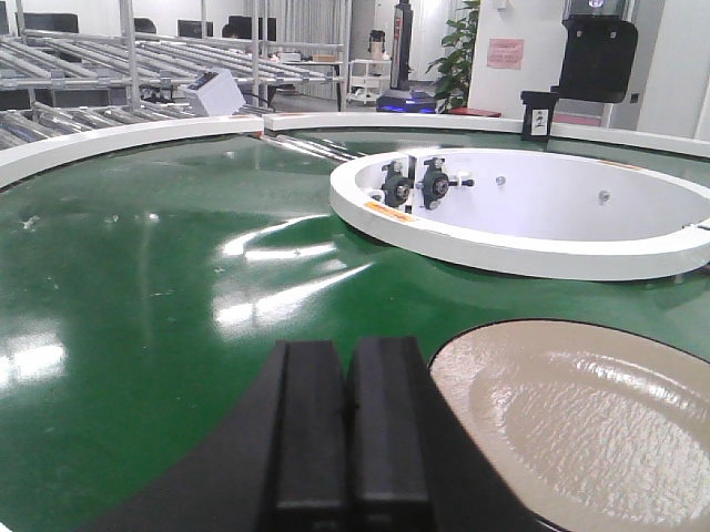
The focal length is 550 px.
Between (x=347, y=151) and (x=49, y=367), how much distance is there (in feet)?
2.845

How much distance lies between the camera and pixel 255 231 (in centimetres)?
69.4

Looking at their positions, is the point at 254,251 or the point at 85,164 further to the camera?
the point at 85,164

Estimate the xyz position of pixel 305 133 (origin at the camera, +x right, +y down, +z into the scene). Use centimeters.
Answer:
(-9.7, -26.9, 136.0)

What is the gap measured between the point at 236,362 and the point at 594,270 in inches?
15.18

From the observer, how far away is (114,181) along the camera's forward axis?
87.6 centimetres

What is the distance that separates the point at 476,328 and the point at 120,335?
282 millimetres

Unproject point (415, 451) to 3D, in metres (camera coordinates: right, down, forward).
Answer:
(0.010, 0.031, 0.082)

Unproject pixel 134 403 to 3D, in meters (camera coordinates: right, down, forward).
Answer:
(-0.140, 0.109, 0.368)

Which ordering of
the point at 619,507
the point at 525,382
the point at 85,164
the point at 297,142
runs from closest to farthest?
the point at 619,507, the point at 525,382, the point at 85,164, the point at 297,142

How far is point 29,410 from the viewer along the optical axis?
35.7cm

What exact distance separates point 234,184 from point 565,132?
1032mm

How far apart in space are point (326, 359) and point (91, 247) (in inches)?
22.80

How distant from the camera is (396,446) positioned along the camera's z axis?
8.2cm

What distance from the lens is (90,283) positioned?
0.533 m

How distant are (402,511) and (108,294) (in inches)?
19.53

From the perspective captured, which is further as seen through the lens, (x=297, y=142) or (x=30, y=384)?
(x=297, y=142)

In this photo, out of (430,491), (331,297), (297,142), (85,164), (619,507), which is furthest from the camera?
(297,142)

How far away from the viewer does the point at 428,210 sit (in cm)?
107.3

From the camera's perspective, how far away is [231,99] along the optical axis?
1751 mm

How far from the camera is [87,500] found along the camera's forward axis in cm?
29.3

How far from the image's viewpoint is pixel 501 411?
34.7 cm

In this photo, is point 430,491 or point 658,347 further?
point 658,347
